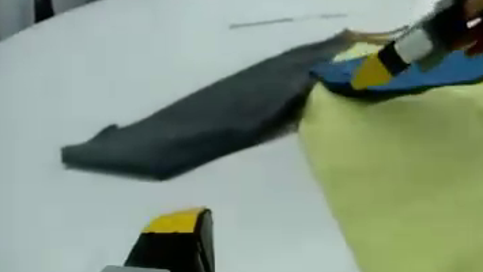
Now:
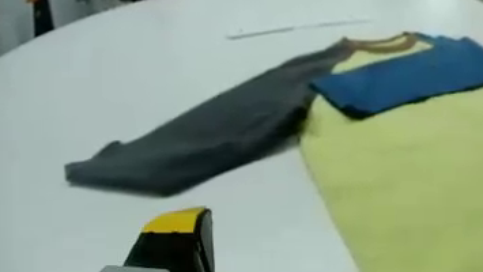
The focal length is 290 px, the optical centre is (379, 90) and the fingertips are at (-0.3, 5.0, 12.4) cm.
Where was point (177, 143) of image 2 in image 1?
[175, 127]
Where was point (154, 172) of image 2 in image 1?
[151, 156]
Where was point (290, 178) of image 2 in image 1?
[288, 164]
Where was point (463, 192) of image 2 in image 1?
[458, 183]
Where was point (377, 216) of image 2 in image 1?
[373, 205]
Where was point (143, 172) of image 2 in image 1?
[140, 155]
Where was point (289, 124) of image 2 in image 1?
[287, 111]
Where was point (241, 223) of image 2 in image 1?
[240, 208]
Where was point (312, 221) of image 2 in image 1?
[309, 207]
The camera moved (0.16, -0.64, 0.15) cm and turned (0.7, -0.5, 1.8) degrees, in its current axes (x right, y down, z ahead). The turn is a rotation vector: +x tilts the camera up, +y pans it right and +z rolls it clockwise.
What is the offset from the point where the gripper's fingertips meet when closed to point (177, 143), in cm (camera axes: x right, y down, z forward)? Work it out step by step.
Match in image 1: (175, 127)
Lens distortion: too large to triangulate
Depth by eye ≈ 22.9 cm
Right of the camera ≈ -19.7 cm
Down from the camera ≈ 5.2 cm
Offset = (right, down, depth) - fingertips = (-19.7, 5.2, 22.9) - (-0.3, 5.0, 12.4) = (-19.4, 0.2, 10.5) cm
Would closing now pinch that exact spot? no
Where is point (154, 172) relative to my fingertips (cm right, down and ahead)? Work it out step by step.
Match in image 1: (151, 156)
Lens distortion: too large to triangulate
Depth by eye ≈ 19.4 cm
Right of the camera ≈ -20.3 cm
Down from the camera ≈ 7.4 cm
Offset = (right, down, depth) - fingertips = (-20.3, 7.4, 19.4) - (-0.3, 5.0, 12.4) = (-20.0, 2.4, 7.0) cm
Would closing now pinch that exact spot? no
